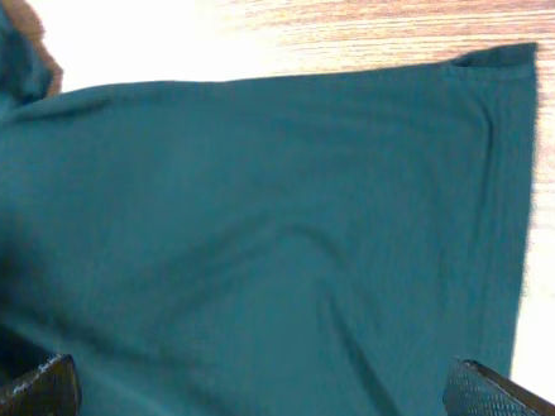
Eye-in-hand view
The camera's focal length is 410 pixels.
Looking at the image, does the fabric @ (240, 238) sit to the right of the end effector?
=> No
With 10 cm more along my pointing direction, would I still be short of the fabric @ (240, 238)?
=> Yes
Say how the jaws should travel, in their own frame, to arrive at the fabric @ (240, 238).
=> 2.3 cm to the left / 5.8 cm down / 19.1 cm forward
